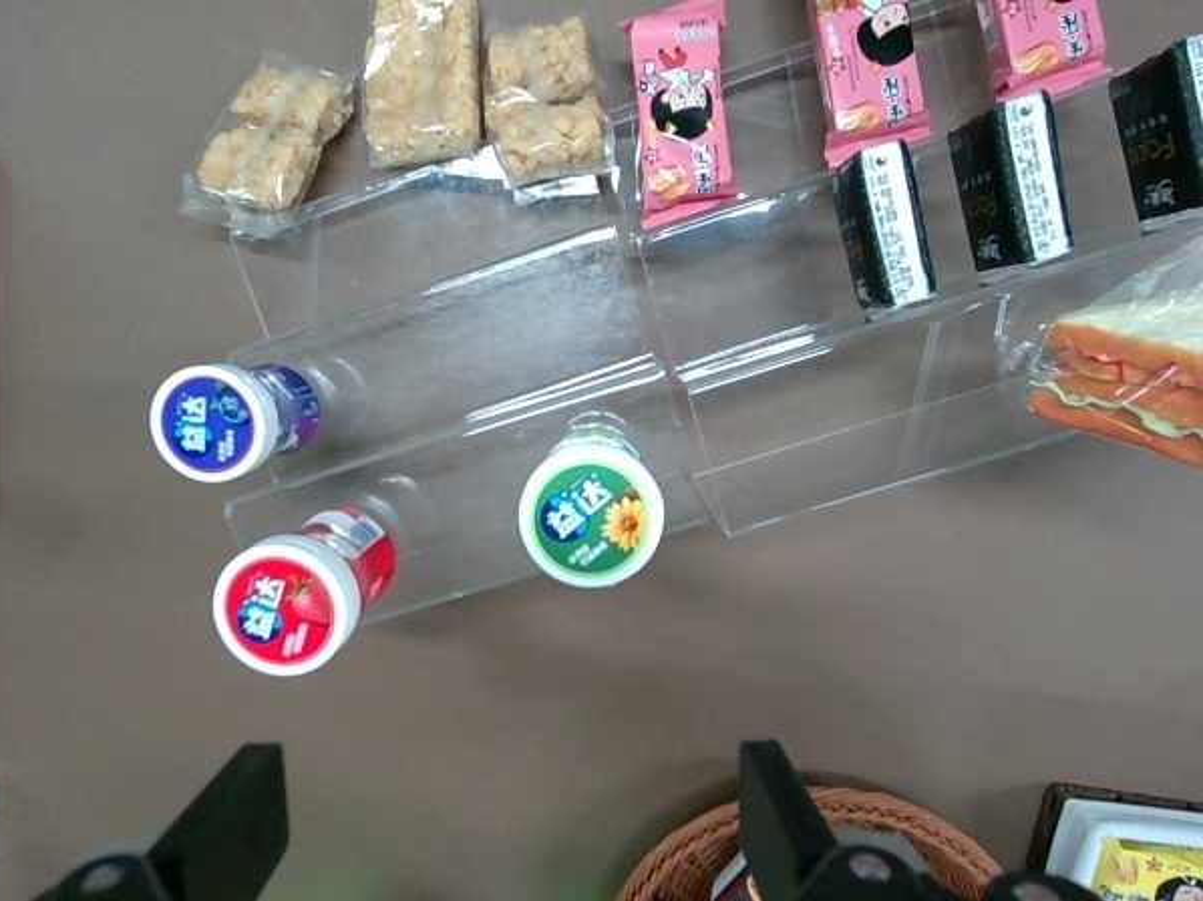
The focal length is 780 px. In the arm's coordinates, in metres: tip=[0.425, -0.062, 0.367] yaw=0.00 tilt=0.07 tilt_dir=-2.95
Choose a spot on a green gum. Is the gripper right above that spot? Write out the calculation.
Green gum: at (592, 515)
Where the gripper would land: (570, 569)
Gap right in the image ≈ 0.009 m
Gap up in the image ≈ 0.021 m
Image right, in the arm's axes = (cos(yaw), sin(yaw)) = (cos(0.00), sin(0.00)) = (1.000, 0.000)
Image up, in the arm's axes = (-sin(yaw), cos(yaw)) = (0.000, 1.000)
Move = gap right * image right + gap up * image up = 0.009 * (1.000, 0.000) + 0.021 * (0.000, 1.000) = (0.009, 0.021) m
Target = tip + move = (0.425, -0.062) + (0.009, 0.021) = (0.434, -0.041) m
Length of the move = sqrt(0.009^2 + 0.021^2) = 0.023 m
Lined up (within 0.02 m)? 0.023 >= 0.02, so no
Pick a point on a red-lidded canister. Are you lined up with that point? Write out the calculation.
Red-lidded canister: at (286, 602)
Where the gripper would land: (570, 569)
Gap right in the image ≈ -0.113 m
Gap up in the image ≈ -0.013 m
Image right, in the arm's axes = (cos(yaw), sin(yaw)) = (cos(0.00), sin(0.00)) = (1.000, 0.000)
Image up, in the arm's axes = (-sin(yaw), cos(yaw)) = (0.000, 1.000)
Move = gap right * image right + gap up * image up = -0.113 * (1.000, 0.000) + (-0.013) * (0.000, 1.000) = (-0.113, -0.013) m
Target = tip + move = (0.425, -0.062) + (-0.113, -0.013) = (0.312, -0.075) m
Length of the move = sqrt((-0.113)^2 + (-0.013)^2) = 0.114 m
Lined up (within 0.02 m)? 0.114 >= 0.02, so no
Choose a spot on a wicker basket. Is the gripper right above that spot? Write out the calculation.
Wicker basket: at (691, 887)
Where the gripper would land: (570, 569)
Gap right in the image ≈ 0.062 m
Gap up in the image ≈ -0.278 m
Image right, in the arm's axes = (cos(yaw), sin(yaw)) = (cos(0.00), sin(0.00)) = (1.000, 0.000)
Image up, in the arm's axes = (-sin(yaw), cos(yaw)) = (0.000, 1.000)
Move = gap right * image right + gap up * image up = 0.062 * (1.000, 0.000) + (-0.278) * (0.000, 1.000) = (0.062, -0.278) m
Target = tip + move = (0.425, -0.062) + (0.062, -0.278) = (0.487, -0.340) m
Length of the move = sqrt(0.062^2 + (-0.278)^2) = 0.285 m
Lined up (within 0.02 m)? 0.285 >= 0.02, so no
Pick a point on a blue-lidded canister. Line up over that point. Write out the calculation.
Blue-lidded canister: at (218, 421)
Where the gripper would land: (570, 569)
Gap right in the image ≈ -0.167 m
Gap up in the image ≈ 0.056 m
Image right, in the arm's axes = (cos(yaw), sin(yaw)) = (cos(0.00), sin(0.00)) = (1.000, 0.000)
Image up, in the arm's axes = (-sin(yaw), cos(yaw)) = (0.000, 1.000)
Move = gap right * image right + gap up * image up = -0.167 * (1.000, 0.000) + 0.056 * (0.000, 1.000) = (-0.167, 0.056) m
Target = tip + move = (0.425, -0.062) + (-0.167, 0.056) = (0.258, -0.006) m
Length of the move = sqrt((-0.167)^2 + 0.056^2) = 0.176 m
Lined up already (within 0.02 m)? 0.176 >= 0.02, so no
